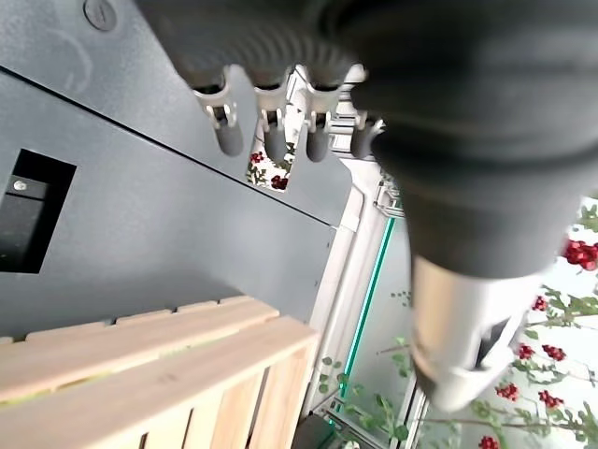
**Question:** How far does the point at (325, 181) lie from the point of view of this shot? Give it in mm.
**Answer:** In this image, the depth of the point at (325, 181) is roughly 656 mm.

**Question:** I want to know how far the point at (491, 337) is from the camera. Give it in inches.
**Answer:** The camera sees the point at (491, 337) at a depth of 2.8 in.

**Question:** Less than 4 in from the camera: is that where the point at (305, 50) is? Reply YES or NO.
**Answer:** YES

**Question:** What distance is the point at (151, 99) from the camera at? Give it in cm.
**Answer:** The point at (151, 99) appears at a camera distance of 33.9 cm.

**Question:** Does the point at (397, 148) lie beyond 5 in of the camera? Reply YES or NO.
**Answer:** NO

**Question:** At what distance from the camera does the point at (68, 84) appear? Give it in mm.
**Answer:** From where the picture was taken, the point at (68, 84) is about 278 mm away.

